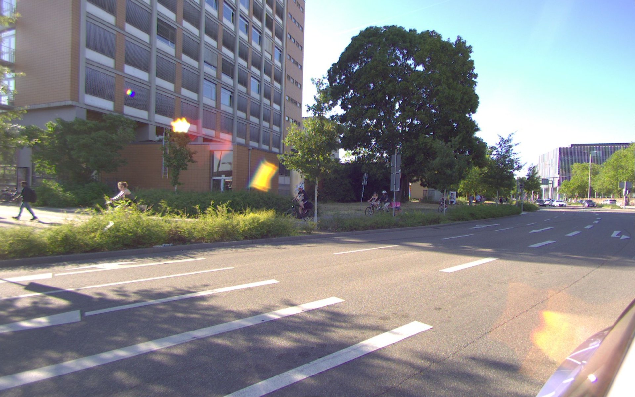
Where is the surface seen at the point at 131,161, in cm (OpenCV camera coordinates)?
(-1583, -277, 2861)

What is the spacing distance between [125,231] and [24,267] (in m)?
2.27

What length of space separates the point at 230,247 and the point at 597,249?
36.1 ft

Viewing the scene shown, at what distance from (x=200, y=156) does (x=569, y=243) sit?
2408 cm

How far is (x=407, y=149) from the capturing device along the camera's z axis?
96.4ft

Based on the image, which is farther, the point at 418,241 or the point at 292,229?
the point at 292,229

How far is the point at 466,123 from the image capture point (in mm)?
30478

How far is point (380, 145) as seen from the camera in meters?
32.1

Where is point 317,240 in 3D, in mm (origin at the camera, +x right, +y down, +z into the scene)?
(155, 1541, 11639)

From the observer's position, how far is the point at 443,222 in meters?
19.3

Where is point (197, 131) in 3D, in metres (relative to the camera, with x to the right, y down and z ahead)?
(-13.58, -7.16, 38.50)

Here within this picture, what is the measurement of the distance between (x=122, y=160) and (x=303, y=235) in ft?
62.1

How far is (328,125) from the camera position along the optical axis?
1298 cm

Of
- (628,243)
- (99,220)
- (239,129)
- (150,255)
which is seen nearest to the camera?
(150,255)

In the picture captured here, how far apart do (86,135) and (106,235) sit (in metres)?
18.2

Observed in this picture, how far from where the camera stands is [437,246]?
10421 millimetres

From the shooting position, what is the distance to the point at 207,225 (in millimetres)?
10440

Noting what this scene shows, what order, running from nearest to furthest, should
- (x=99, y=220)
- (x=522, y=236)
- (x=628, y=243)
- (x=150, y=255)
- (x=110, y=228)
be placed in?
(x=150, y=255), (x=110, y=228), (x=99, y=220), (x=628, y=243), (x=522, y=236)

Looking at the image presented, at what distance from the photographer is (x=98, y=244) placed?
8408 mm

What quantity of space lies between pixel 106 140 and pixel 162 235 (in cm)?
1866

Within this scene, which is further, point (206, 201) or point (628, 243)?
point (206, 201)

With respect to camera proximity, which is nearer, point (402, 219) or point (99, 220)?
point (99, 220)

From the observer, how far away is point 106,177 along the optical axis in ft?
92.3
